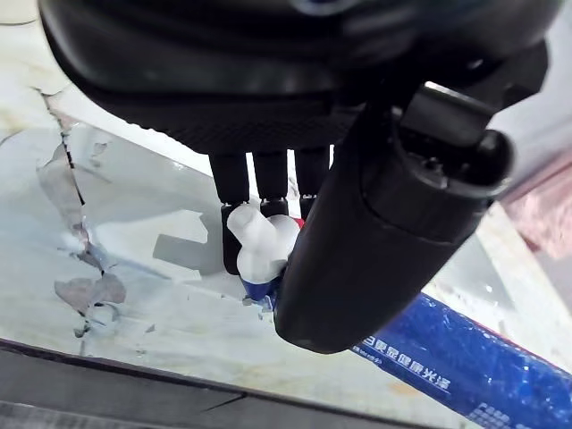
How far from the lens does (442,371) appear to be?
0.098 meters

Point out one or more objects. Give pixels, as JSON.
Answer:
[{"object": "white cap", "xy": [260, 239]}]

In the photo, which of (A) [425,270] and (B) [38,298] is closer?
(A) [425,270]

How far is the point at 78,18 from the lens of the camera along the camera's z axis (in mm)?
40

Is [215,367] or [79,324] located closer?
[79,324]

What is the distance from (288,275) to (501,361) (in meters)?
0.083

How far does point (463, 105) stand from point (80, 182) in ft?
0.518

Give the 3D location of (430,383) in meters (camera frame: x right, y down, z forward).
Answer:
(0.049, 0.058, 0.100)

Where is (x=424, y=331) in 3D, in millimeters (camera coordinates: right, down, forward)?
(47, 38, 98)

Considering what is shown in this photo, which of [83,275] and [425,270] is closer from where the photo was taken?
[425,270]

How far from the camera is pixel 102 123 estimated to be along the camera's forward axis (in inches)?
6.28

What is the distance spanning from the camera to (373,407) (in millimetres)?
203

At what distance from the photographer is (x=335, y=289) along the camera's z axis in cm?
6.2

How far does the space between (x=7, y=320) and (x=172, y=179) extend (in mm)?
97

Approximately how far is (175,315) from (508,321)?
1.189ft

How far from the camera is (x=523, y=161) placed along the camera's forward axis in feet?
1.981

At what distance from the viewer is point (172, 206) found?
0.498ft

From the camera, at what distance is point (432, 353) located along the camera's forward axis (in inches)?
3.86
